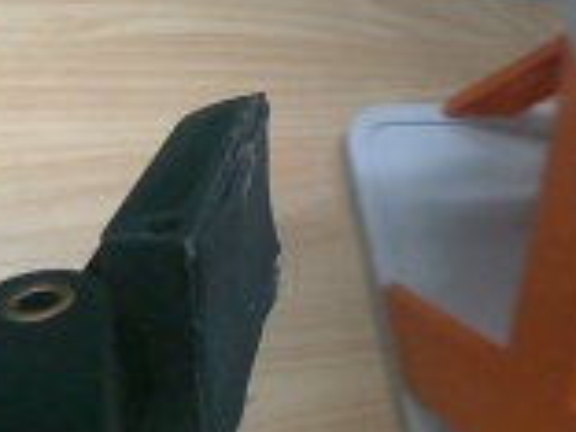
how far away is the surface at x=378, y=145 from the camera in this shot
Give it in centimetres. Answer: 33.7
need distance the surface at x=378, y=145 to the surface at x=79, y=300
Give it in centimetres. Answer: 27.3
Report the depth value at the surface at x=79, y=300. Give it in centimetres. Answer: 7.3
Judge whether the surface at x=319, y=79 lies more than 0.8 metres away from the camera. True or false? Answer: False
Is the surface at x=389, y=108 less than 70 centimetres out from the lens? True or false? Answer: True
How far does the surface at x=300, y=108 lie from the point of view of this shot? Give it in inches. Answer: 13.7
